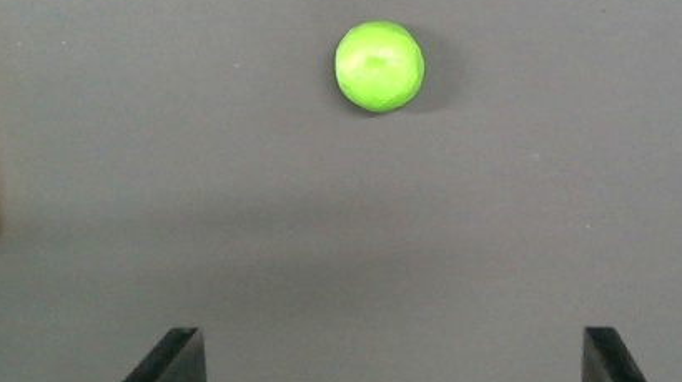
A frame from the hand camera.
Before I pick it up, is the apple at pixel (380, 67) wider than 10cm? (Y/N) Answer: N.
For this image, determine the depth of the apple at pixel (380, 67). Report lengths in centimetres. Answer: From where the picture was taken, the apple at pixel (380, 67) is about 52.8cm away.
